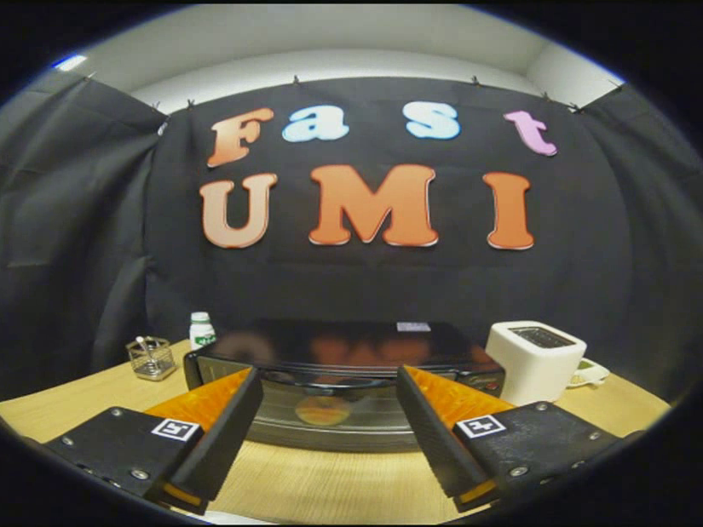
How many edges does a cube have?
A cube has twelve edges.

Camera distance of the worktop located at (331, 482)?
21.1 cm

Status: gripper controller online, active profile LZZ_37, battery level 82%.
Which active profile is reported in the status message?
The active profile is LZZ_37.

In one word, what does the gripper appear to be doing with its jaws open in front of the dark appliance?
Reaching

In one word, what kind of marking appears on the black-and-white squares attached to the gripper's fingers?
Fiducial

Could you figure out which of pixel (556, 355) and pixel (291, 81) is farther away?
Pixel (291, 81)

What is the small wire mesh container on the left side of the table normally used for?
It is normally used for holding small items.

